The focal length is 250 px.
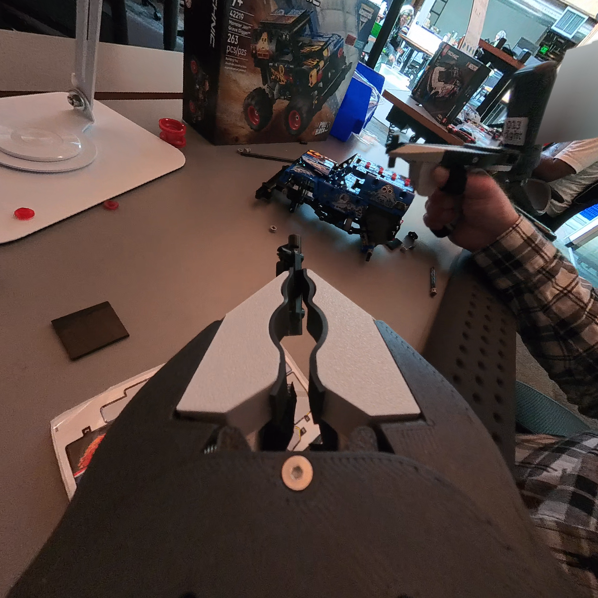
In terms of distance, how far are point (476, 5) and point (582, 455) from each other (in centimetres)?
226.8

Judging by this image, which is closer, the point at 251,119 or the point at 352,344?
the point at 352,344

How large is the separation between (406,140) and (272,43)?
2.618 metres

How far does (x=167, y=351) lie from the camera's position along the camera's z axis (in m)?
0.178

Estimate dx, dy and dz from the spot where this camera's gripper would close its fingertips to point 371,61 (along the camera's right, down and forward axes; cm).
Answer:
(35.4, -113.8, 106.8)

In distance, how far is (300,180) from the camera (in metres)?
0.289

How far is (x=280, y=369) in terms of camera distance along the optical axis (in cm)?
7.6

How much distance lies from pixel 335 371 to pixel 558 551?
0.866ft

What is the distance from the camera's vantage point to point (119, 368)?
16.2 cm

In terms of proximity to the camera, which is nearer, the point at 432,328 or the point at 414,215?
the point at 432,328

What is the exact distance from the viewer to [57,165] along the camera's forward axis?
227mm

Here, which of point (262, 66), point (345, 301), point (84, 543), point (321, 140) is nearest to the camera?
point (84, 543)

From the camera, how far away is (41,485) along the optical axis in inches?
4.83

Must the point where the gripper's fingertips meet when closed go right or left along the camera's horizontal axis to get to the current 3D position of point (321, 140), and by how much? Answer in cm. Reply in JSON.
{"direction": "right", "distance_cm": 4.4}

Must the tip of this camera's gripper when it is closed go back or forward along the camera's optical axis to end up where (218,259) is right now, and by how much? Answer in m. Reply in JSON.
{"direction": "forward", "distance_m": 0.090}

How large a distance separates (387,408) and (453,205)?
1.235 feet

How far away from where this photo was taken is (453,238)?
379 millimetres

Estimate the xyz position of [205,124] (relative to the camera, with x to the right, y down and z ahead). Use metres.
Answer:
(-0.128, -0.239, 0.343)

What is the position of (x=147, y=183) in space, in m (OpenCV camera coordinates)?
(-0.161, -0.123, 0.267)

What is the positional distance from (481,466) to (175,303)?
0.670ft

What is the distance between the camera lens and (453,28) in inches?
163.17

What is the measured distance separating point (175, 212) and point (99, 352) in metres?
0.154

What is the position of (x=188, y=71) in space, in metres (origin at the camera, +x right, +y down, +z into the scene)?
(-0.140, -0.288, 0.318)

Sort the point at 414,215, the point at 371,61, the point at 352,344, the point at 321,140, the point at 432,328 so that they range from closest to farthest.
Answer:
1. the point at 352,344
2. the point at 432,328
3. the point at 414,215
4. the point at 321,140
5. the point at 371,61

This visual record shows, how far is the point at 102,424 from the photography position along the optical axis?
0.142 metres

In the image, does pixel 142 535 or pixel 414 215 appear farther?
pixel 414 215

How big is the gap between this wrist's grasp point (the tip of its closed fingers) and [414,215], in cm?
39.3
